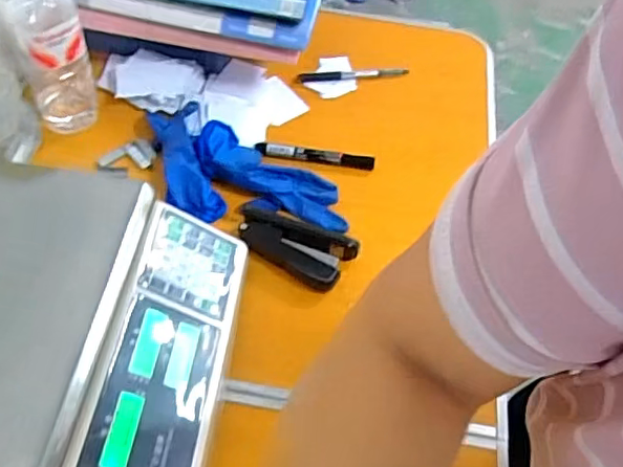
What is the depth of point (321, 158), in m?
0.71
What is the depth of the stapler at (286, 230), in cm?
61.1
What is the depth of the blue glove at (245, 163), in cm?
67.4
